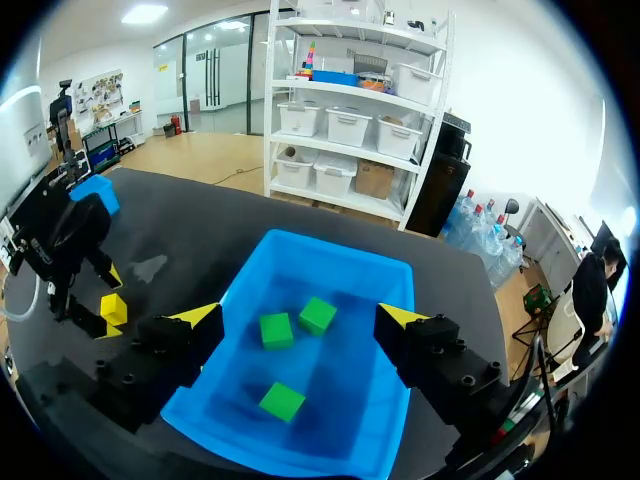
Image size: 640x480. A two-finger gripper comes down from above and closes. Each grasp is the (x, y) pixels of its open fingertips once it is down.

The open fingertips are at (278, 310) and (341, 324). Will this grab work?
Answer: No

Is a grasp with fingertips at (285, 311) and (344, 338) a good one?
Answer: No

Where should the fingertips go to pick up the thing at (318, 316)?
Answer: [[296, 311], [337, 332]]

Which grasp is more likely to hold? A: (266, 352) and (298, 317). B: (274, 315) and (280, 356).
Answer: B

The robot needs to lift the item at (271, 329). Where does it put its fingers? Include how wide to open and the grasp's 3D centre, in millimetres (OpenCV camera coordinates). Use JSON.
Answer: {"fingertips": [[282, 304], [296, 365]], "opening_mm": 75, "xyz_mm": [-20, 108, 210]}

